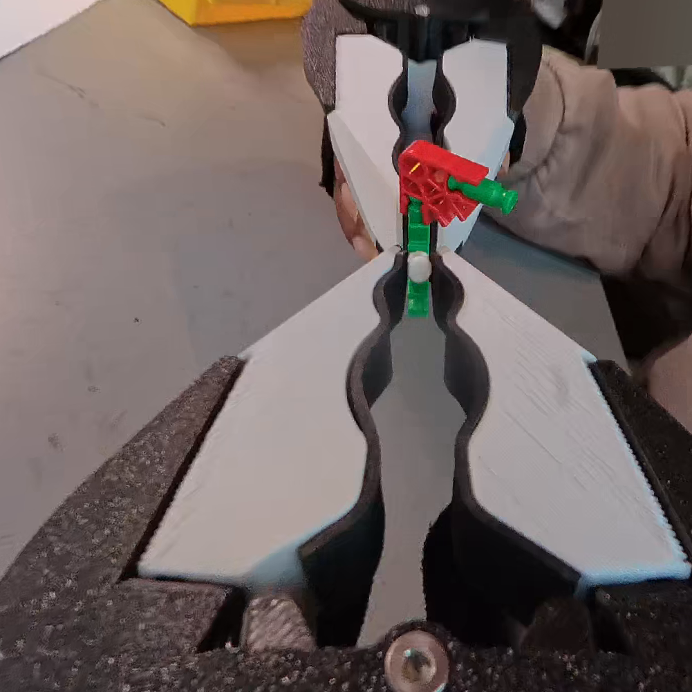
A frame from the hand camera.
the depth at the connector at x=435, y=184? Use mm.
~144 millimetres
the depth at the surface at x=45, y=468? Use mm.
~193 millimetres
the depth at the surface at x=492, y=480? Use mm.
~74 millimetres
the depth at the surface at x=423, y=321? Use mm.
~298 millimetres
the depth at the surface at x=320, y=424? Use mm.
~86 millimetres
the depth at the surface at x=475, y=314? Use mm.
~105 millimetres
